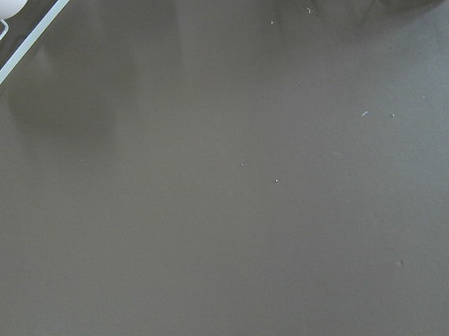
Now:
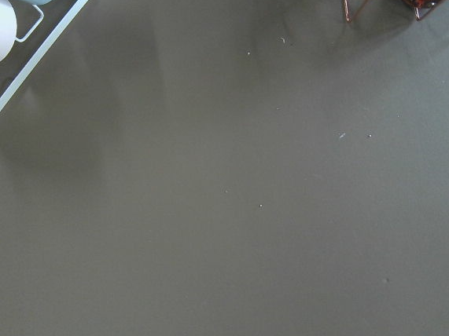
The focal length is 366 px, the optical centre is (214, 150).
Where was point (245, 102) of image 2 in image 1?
[266, 73]
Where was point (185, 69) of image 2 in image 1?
[205, 36]
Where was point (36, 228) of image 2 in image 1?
[46, 192]
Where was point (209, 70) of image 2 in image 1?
[230, 38]
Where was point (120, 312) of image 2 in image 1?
[128, 280]
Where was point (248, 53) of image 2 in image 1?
[272, 22]
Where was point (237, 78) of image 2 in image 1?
[259, 48]
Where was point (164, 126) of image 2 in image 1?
[181, 94]
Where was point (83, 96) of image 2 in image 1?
[98, 58]
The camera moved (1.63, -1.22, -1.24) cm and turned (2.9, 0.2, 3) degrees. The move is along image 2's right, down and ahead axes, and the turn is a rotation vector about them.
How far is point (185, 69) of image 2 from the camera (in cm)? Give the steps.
In image 1: (205, 36)
Lens distortion: small
With the camera's turn undone = (205, 36) rotated by (-2.9, -0.2, -3) degrees = (198, 57)
Disparity in x = 198 − 185 = 13 px
Pixels from centre = 198 − 214 = -16 px
Depth = (focal length × move right − pixels from centre × move ahead) / disparity = (366 × 1.63 − (-16) × (-1.24)) / 13 = (596.58 − 19.84) / 13 = 576.74 / 13 = 44.4 cm
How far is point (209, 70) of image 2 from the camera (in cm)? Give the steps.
In image 1: (230, 38)
Lens distortion: small
With the camera's turn undone = (230, 38) rotated by (-2.9, -0.2, -3) degrees = (223, 57)
Disparity in x = 223 − 209 = 14 px
Pixels from centre = 223 − 214 = 9 px
Depth = (focal length × move right − pixels from centre × move ahead) / disparity = (366 × 1.63 − 9 × (-1.24)) / 14 = (596.58 − (-11.16)) / 14 = 607.74 / 14 = 43.4 cm
